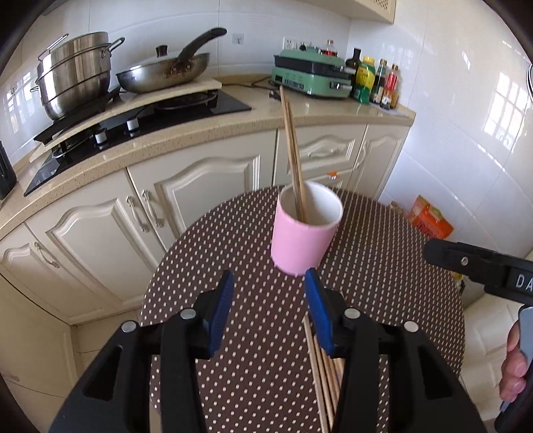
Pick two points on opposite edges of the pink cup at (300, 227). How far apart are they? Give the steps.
Physical span ≈ 13.3 cm
Edges: (281, 270), (320, 184)
Span in pixels = √((320 − 281)² + (270 − 184)²) = 94 px
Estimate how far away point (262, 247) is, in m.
0.32
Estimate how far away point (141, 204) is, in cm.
47.3
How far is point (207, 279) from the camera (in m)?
0.28
